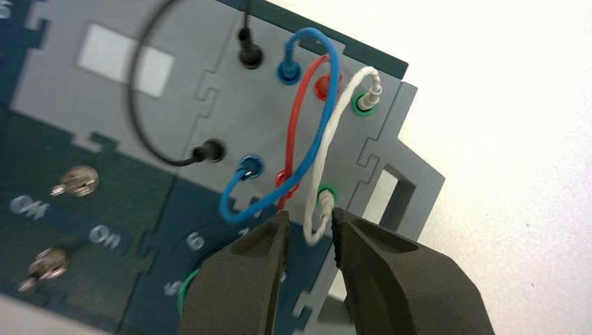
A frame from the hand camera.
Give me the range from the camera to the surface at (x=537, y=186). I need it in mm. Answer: Roughly 262 mm
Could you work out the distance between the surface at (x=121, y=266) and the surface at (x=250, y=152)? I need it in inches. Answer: Roughly 4.0 in
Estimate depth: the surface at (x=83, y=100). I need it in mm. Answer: Roughly 164 mm
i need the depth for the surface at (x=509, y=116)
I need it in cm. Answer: Roughly 25.5 cm
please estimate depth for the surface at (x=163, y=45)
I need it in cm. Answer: Roughly 16.2 cm
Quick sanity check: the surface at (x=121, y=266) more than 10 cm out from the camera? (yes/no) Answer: Yes
